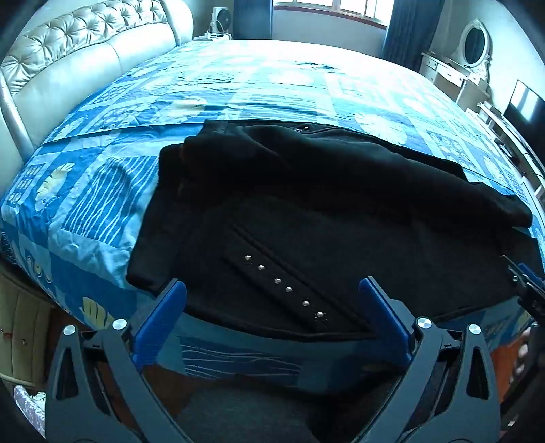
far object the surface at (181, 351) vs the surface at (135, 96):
The surface at (135, 96).
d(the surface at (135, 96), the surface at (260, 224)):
62.1 cm.
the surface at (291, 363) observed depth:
20.1 cm.
